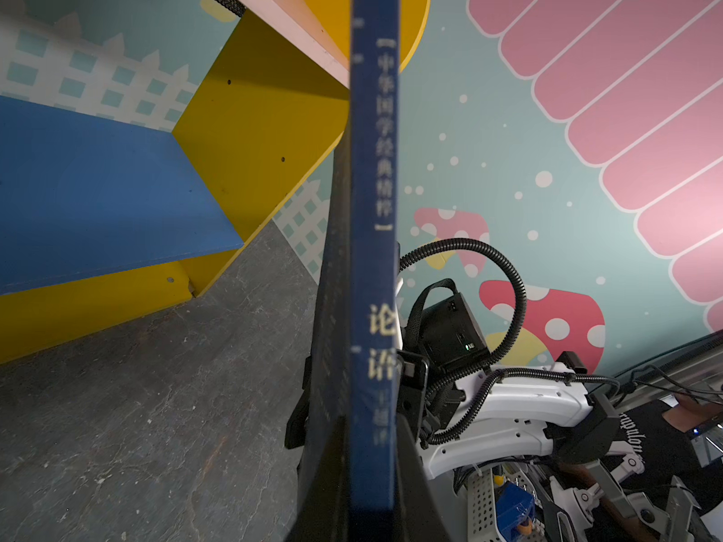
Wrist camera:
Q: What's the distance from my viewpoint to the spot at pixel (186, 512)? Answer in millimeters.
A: 355
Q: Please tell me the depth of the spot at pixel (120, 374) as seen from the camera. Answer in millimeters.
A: 379
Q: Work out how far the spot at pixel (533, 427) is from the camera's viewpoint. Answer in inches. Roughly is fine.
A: 16
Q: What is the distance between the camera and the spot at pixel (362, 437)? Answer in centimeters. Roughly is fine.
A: 6
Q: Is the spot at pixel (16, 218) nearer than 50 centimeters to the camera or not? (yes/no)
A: yes
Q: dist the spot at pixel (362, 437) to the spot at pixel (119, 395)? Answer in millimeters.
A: 430
